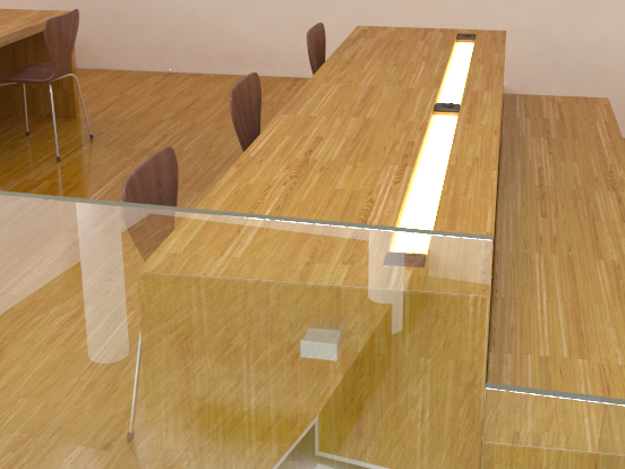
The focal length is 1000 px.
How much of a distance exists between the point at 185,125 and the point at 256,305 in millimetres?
3634

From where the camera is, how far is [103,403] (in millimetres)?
2288

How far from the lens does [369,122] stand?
3.33m

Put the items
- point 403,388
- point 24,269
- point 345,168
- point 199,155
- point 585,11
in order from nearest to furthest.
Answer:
point 403,388
point 24,269
point 345,168
point 199,155
point 585,11

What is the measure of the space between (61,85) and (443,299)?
418cm

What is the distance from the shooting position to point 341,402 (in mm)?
2120

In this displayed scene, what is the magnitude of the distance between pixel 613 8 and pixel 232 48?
2500 millimetres

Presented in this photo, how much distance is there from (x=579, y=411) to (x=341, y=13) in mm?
4895

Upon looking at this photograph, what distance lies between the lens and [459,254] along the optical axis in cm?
193

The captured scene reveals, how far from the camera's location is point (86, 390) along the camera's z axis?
2.29m

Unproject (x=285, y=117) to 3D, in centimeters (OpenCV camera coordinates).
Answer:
(-9, -40, 340)

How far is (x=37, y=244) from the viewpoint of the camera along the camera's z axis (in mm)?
2184

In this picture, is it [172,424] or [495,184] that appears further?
[495,184]

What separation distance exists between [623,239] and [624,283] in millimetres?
354

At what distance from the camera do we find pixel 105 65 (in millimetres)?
6969

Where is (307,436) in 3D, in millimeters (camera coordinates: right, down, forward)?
(-10, 430, 2175)

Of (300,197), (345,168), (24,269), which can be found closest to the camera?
(24,269)

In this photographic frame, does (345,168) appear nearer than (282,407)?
No

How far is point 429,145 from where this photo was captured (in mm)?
3157

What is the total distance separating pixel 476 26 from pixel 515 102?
167cm

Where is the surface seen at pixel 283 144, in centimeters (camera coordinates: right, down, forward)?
(-9, -28, 310)

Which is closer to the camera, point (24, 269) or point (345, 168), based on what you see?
point (24, 269)

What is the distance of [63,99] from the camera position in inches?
225
